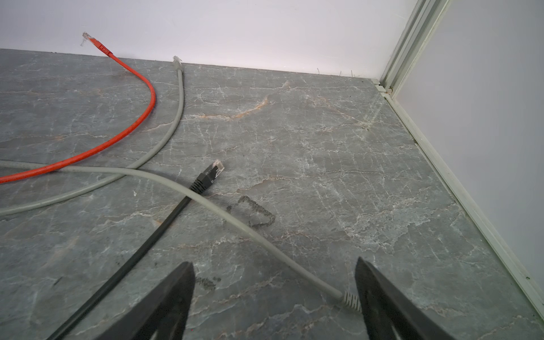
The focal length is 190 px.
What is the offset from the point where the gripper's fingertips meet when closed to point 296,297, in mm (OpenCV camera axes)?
(18, 47, 53)

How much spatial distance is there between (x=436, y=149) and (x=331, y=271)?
30.3 centimetres

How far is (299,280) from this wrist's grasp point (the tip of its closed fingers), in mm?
75

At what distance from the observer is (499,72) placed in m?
0.247

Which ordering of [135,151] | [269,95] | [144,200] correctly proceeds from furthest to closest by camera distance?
[269,95] → [135,151] → [144,200]

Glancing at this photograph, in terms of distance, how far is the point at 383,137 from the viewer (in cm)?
28.0

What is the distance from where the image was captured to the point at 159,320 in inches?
2.96

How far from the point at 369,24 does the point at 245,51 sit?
0.245m

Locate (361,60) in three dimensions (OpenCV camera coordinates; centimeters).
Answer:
(18.6, -20.7, 41.2)

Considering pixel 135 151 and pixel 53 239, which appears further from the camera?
pixel 135 151

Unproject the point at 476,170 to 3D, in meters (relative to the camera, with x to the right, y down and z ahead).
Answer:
(0.284, 0.011, 0.269)

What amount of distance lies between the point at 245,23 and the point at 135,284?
1.297 feet

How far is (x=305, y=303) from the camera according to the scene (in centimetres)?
14.5

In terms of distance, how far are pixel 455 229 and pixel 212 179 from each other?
0.835 feet

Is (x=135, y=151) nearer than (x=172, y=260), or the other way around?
(x=172, y=260)

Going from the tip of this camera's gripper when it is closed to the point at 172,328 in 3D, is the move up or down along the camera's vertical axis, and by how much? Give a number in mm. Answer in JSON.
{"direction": "down", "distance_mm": 17}

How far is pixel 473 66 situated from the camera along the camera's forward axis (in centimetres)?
27.6

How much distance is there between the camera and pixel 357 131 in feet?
0.929

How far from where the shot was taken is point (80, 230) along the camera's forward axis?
163mm

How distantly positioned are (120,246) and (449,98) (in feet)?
1.533

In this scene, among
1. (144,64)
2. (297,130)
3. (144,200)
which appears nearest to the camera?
(144,200)

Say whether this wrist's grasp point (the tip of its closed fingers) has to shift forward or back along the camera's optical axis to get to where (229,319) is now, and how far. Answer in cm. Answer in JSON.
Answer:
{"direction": "forward", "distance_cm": 4.1}

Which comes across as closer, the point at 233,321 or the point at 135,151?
the point at 233,321

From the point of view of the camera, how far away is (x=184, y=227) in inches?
6.81

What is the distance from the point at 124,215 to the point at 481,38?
0.483 m

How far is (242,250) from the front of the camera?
0.541 ft

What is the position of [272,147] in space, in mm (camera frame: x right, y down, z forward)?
(-3, -18, 245)
